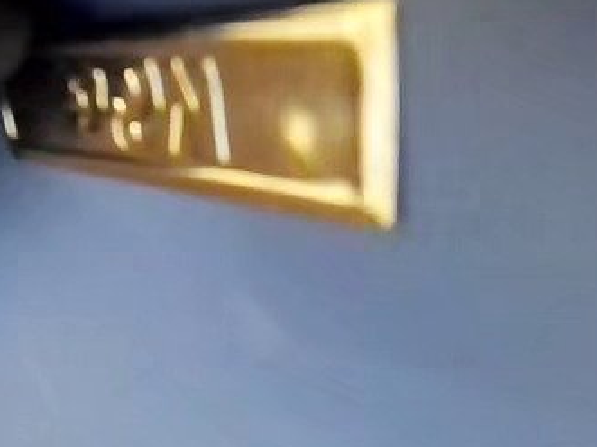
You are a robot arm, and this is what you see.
Work out how far point [40, 199] is from the camera's viewpoint. I need it in centimetres. Leave out the unit.
Answer: 10.2
what depth is point [587, 114] at
I need it in centimetres. Leave out the unit.
Answer: 6.6
Point [592, 283] further away than point [55, 154]? Answer yes or no.
Answer: no
